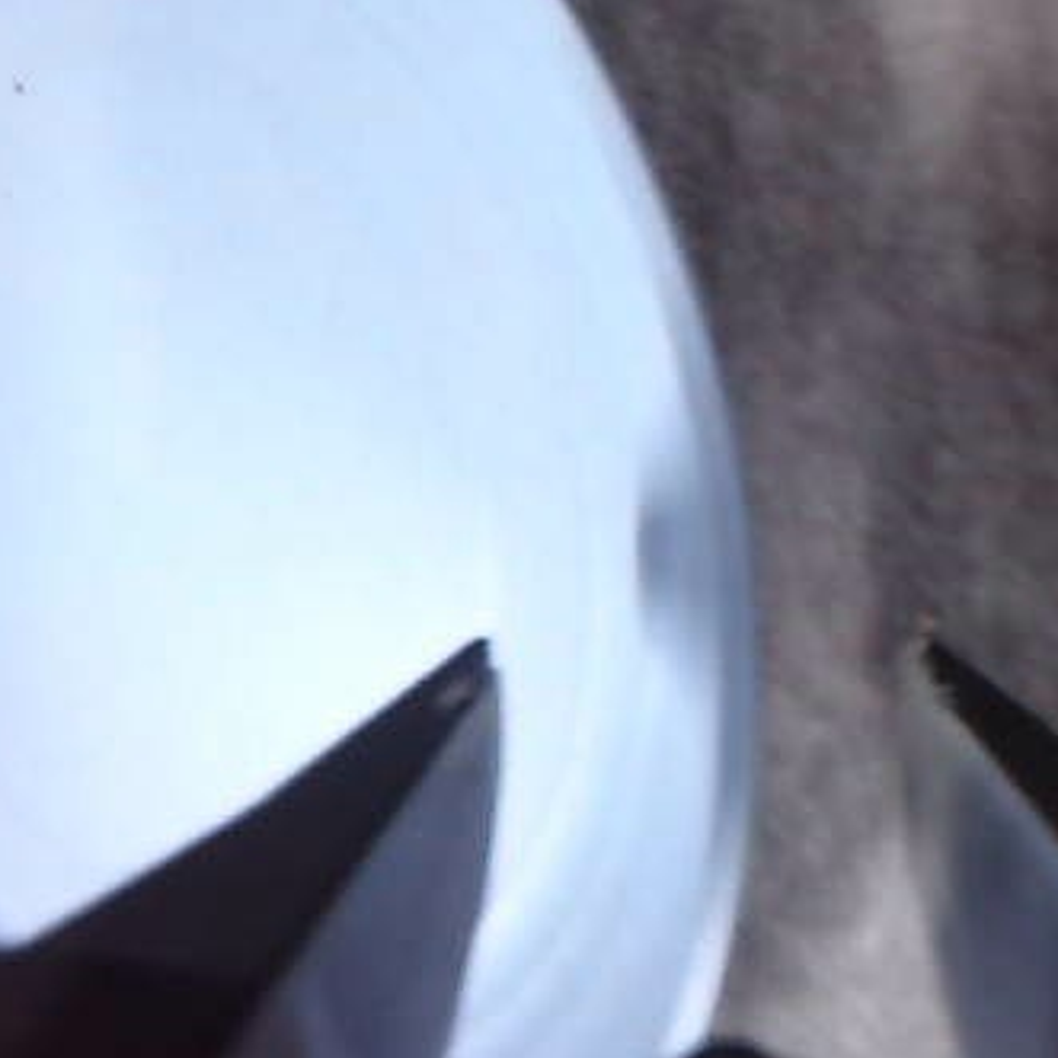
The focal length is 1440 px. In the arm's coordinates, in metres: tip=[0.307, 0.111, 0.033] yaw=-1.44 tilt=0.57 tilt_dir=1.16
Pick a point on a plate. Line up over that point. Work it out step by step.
Plate: pixel (183, 337)
Where the gripper would land: (830, 675)
Error right in the image ≈ -0.070 m
Error up in the image ≈ 0.032 m
Image right, in the arm's axes = (cos(yaw), sin(yaw)) = (cos(-1.44), sin(-1.44)) = (0.130, -0.991)
Image up, in the arm's axes = (-sin(yaw), cos(yaw)) = (0.991, 0.130)
Move = error right × image right + error up × image up = -0.070 × (0.130, -0.991) + 0.032 × (0.991, 0.130) = (0.023, 0.074) m
Goal = tip + move = (0.307, 0.111) + (0.023, 0.074) = (0.330, 0.185) m
Length of the move = √(0.023² + 0.074²) = 0.077 m
Already lined up (within 0.02 m)? 0.077 ≥ 0.02, so no
